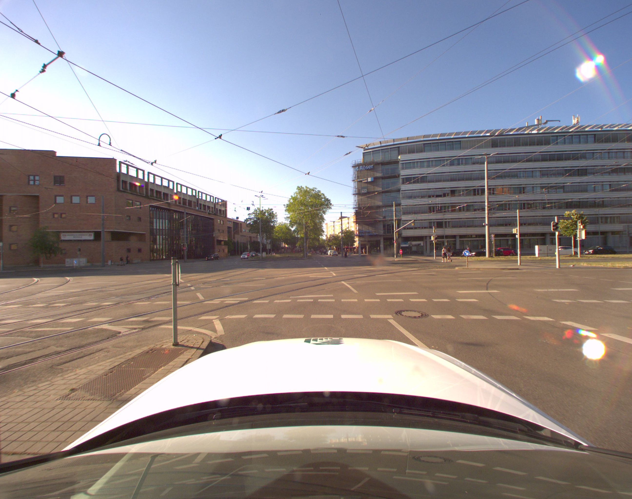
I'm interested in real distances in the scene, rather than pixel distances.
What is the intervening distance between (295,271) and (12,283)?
18.3 m

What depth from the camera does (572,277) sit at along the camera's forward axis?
1181 centimetres

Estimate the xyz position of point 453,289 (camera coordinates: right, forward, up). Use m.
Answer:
(5.05, 8.95, -1.55)

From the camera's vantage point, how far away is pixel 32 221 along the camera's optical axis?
44.2 m

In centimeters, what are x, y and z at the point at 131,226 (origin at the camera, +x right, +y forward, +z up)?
(-3890, 4862, 445)

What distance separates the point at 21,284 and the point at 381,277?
21405 mm

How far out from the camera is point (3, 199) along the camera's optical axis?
157 ft

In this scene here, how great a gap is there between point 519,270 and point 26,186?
7349 cm

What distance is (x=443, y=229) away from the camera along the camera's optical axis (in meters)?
49.7

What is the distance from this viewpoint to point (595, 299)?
7107 millimetres

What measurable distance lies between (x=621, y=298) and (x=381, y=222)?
47.5m

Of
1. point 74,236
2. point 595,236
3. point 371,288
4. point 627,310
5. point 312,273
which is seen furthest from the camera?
point 595,236

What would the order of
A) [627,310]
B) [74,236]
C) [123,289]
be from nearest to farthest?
1. [627,310]
2. [123,289]
3. [74,236]

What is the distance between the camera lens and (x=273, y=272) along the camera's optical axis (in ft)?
60.7

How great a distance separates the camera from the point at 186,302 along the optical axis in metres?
7.81

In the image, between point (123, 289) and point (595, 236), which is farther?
point (595, 236)

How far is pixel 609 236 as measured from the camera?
158 ft

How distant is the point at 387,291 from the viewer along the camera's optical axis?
8.82 meters

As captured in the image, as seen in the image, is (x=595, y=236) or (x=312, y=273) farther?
(x=595, y=236)

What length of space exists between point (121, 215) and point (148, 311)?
5336 centimetres

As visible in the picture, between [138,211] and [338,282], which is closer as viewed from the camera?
[338,282]

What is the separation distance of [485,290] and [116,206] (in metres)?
59.4

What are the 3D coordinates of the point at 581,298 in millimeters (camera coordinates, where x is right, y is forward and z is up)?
(8061, 7289, -1521)
